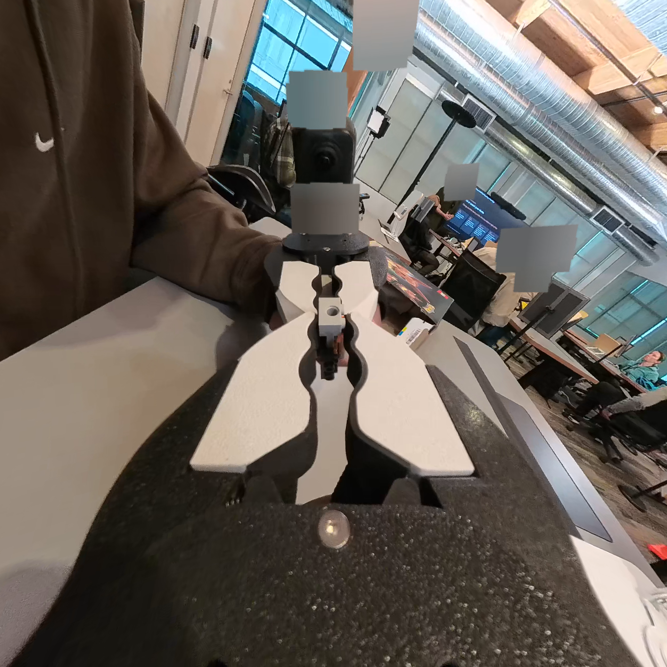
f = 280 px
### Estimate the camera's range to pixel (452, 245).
approximately 411.0 centimetres

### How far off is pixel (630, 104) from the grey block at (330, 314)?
approximately 585.2 centimetres

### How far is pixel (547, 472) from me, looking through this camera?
approximately 43.6 centimetres

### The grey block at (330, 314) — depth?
approximately 12.7 centimetres

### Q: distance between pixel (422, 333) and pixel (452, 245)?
approximately 416.1 centimetres

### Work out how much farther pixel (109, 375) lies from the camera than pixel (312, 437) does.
approximately 13.7 centimetres

